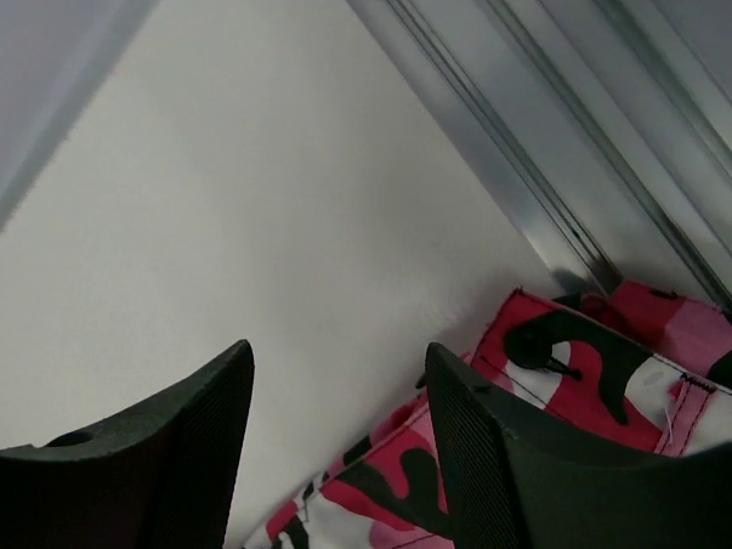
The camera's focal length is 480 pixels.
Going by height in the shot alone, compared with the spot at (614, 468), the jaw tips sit higher.
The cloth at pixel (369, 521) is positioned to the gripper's right.
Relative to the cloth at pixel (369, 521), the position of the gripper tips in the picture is higher.
